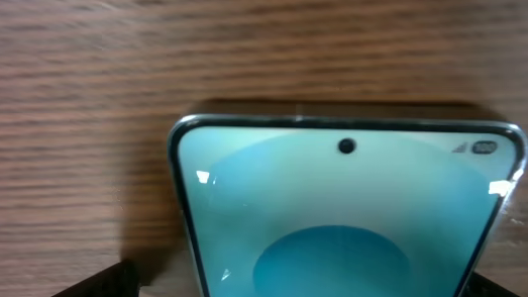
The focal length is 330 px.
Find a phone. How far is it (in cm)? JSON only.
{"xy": [341, 206], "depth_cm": 7.3}
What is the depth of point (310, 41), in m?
0.062
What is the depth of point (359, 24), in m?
0.060
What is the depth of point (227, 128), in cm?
6.4
